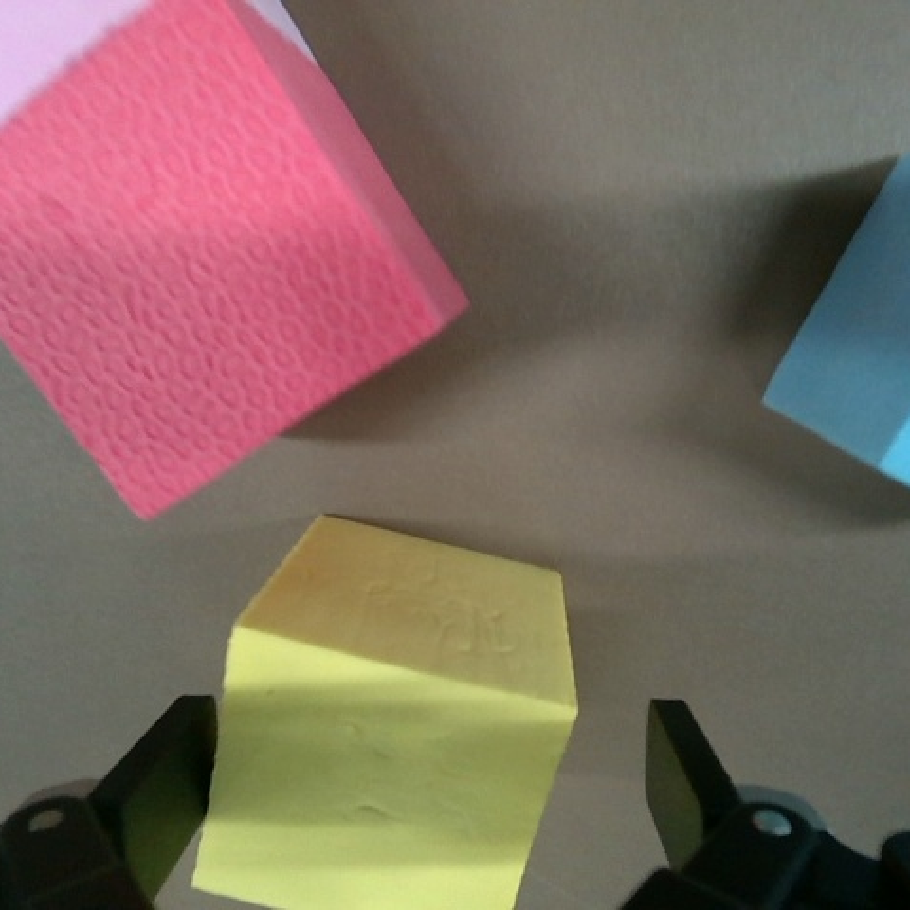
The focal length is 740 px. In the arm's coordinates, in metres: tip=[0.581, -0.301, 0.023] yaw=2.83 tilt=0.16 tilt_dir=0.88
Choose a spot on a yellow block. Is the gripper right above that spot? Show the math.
Yellow block: at (399, 711)
Where the gripper would land: (431, 740)
Offset right in the picture ~ -0.001 m
Offset up in the picture ~ 0.026 m
Picture right, in the arm's axes = (cos(yaw), sin(yaw)) = (cos(2.83), sin(2.83)) = (-0.952, 0.307)
Picture up, in the arm's axes = (-sin(yaw), cos(yaw)) = (-0.307, -0.952)
Move = offset right * picture right + offset up * picture up = -0.001 * (-0.952, 0.307) + 0.026 * (-0.307, -0.952) = (-0.007, -0.025) m
Goal = tip + move = (0.581, -0.301) + (-0.007, -0.025) = (0.574, -0.326) m
Distance to move = sqrt((-0.007)**2 + (-0.025)**2) = 0.026 m
Lined up (within 0.02 m)? 0.026 >= 0.02, so no
